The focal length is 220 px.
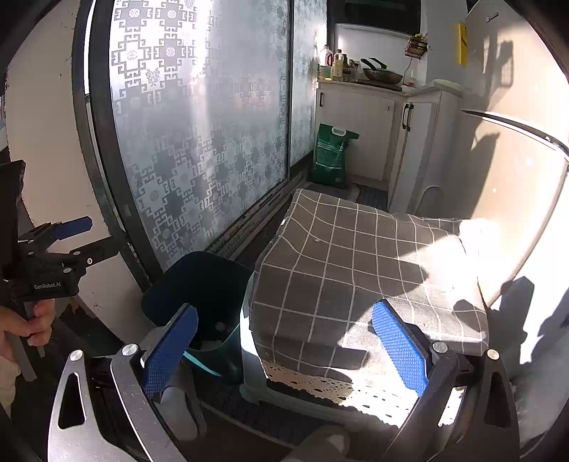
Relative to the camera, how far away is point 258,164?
89.8 centimetres

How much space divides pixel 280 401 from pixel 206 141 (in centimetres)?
70.1

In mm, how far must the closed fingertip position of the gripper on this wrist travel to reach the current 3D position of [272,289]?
88

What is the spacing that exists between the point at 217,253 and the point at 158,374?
745 millimetres

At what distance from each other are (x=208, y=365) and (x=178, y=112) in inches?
23.36

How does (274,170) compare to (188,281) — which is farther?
(274,170)

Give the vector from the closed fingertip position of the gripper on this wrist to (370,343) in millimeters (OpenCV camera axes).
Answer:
(77, 59, 45)

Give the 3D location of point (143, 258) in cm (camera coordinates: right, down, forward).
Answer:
(-36.1, 4.8, 47.2)

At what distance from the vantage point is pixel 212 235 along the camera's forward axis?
74.5 cm

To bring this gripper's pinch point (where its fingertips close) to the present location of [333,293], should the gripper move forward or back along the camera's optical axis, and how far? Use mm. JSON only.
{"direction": "forward", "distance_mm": 75}

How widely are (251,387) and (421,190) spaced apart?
694 mm

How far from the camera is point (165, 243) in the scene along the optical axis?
0.544m

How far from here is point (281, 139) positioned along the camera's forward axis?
1.035 meters

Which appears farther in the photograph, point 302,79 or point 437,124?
point 302,79

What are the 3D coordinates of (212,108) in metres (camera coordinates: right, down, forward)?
(-0.215, -0.392, 0.541)

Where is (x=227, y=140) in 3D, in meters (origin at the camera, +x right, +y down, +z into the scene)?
(-0.191, -0.334, 0.661)

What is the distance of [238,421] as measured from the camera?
1.344 ft

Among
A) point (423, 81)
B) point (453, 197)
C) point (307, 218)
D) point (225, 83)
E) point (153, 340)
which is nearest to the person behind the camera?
point (153, 340)

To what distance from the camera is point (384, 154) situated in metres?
1.302

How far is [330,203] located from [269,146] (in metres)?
0.714

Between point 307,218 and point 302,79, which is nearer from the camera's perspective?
point 307,218

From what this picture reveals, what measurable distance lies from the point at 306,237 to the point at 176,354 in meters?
0.223

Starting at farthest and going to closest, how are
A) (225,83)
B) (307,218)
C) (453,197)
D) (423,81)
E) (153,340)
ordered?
(423,81) → (225,83) → (453,197) → (307,218) → (153,340)

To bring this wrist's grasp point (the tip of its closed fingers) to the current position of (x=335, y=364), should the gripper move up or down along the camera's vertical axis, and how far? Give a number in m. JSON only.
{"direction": "down", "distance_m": 0.092}

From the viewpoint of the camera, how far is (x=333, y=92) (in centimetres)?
118.6

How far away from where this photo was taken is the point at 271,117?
87.6 centimetres

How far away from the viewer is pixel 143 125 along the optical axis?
14.24 inches
